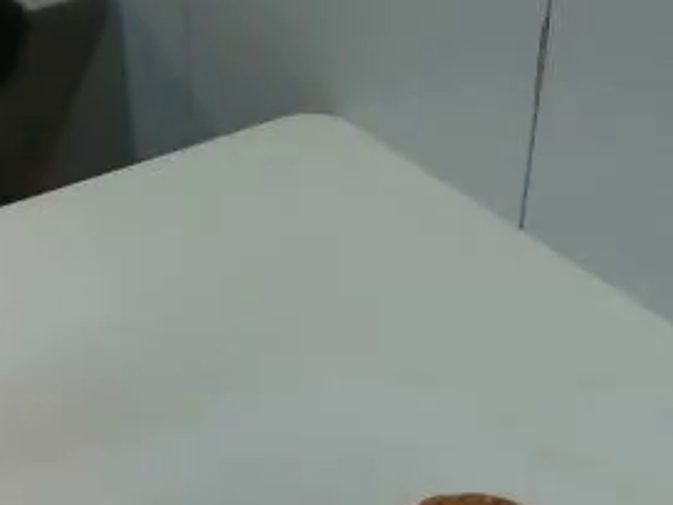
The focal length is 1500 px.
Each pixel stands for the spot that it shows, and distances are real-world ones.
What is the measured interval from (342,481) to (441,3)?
375 millimetres

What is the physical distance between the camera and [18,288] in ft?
3.06

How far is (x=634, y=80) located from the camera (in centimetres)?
90.3

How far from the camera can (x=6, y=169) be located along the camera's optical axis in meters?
1.62

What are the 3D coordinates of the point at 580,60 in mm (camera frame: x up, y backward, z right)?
(117, -936, 149)

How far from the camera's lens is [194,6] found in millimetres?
1279

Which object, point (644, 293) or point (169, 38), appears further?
point (169, 38)

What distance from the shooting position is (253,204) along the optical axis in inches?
40.86

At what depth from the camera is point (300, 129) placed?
44.86 inches

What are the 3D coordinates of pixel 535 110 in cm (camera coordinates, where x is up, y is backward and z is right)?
(9.1, -98.1, 12.8)

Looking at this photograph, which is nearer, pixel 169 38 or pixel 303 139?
pixel 303 139

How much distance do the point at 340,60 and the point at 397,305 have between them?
0.869ft

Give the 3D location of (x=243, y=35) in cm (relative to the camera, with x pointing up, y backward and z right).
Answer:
(17.2, -123.0, -7.4)

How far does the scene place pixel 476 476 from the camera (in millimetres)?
797

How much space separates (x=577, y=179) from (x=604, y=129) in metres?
0.04

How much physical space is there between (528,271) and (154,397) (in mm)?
275

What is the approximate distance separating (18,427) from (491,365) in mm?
274

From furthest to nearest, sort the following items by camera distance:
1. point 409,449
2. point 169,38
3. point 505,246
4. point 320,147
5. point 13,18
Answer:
point 169,38 > point 320,147 > point 505,246 > point 409,449 > point 13,18

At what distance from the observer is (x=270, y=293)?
3.099 feet

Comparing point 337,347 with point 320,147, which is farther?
point 320,147

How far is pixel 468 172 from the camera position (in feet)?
3.46

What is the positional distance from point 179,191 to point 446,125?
0.625 ft

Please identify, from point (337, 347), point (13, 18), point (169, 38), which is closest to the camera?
point (13, 18)
